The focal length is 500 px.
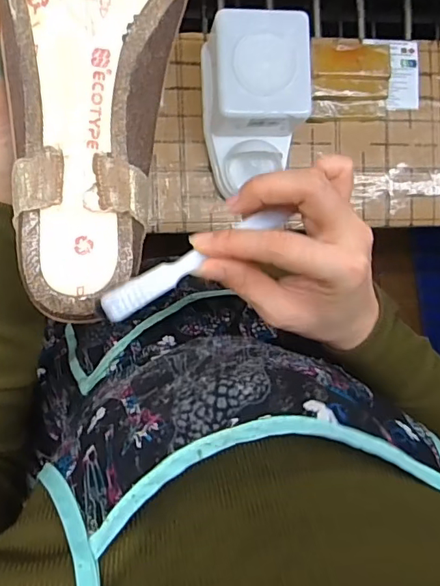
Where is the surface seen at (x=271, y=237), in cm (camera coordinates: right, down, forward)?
(2.5, -2.8, 24.3)

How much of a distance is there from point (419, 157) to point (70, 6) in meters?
0.52

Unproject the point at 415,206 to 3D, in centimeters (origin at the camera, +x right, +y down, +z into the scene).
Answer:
(24.9, -11.2, 63.6)

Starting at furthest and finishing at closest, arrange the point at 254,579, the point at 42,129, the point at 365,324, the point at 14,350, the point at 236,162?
the point at 236,162, the point at 14,350, the point at 365,324, the point at 42,129, the point at 254,579

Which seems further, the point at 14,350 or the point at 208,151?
the point at 208,151

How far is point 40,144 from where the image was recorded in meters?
0.24

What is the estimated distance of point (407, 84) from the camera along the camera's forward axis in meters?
0.61

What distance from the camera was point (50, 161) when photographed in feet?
0.79

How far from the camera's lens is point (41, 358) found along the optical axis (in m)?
0.47

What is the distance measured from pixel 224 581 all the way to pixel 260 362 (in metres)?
0.10

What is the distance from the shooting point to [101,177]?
0.25 metres

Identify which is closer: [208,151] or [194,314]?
[194,314]

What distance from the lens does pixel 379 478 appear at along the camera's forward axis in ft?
0.76

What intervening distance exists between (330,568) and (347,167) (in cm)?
19.2

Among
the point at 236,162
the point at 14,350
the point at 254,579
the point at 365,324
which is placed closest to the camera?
the point at 254,579

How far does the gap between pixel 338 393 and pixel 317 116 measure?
1.429ft

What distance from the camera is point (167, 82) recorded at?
0.57m

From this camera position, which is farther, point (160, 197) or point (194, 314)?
point (160, 197)

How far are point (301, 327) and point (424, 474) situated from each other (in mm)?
89

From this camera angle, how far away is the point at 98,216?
0.25m

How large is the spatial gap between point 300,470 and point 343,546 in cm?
3.7

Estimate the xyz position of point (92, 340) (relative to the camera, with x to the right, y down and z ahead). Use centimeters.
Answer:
(-11.2, 4.0, 43.7)

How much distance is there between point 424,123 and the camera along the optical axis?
628 millimetres
